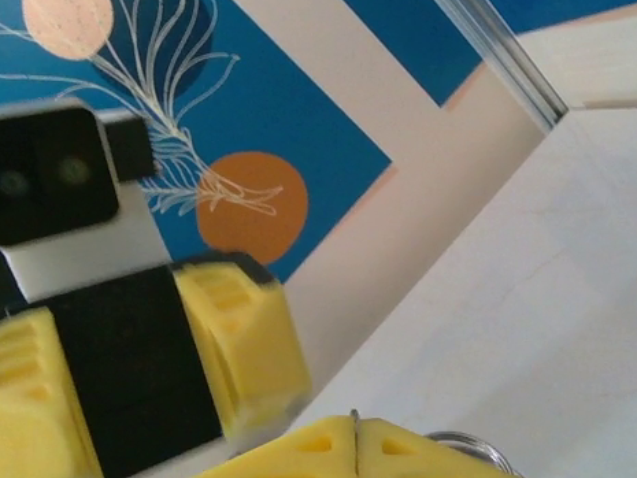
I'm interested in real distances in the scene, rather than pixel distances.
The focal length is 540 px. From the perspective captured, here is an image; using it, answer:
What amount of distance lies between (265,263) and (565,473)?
1.618 feet

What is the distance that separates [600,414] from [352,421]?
40.6cm

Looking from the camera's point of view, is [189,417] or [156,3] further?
[156,3]

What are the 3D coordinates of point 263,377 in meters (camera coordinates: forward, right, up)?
(0.132, -0.013, -0.034)

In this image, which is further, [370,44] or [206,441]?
[370,44]

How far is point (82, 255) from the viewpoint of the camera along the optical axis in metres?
0.195

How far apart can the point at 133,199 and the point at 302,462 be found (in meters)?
0.147

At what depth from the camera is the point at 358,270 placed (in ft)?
2.689

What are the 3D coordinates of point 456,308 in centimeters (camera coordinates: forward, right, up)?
(65.5, 17.1, -8.7)

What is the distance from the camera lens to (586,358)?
0.457 meters

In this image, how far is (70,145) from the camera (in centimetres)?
18.1

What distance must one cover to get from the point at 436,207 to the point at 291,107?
0.880 feet

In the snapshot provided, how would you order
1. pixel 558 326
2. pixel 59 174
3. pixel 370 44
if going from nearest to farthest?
pixel 59 174, pixel 558 326, pixel 370 44

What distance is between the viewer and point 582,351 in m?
0.464

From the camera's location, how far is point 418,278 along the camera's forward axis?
84.5cm

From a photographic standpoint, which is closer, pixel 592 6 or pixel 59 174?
pixel 59 174

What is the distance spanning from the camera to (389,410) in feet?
2.045

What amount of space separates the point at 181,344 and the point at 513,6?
27.53 inches

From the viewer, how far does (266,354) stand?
13.6 cm

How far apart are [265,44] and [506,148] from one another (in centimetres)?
40.0

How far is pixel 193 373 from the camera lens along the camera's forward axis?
196mm

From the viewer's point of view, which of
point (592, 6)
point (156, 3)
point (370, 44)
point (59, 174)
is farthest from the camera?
point (370, 44)

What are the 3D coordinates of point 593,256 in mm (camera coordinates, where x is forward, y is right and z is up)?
(534, 283, -18)
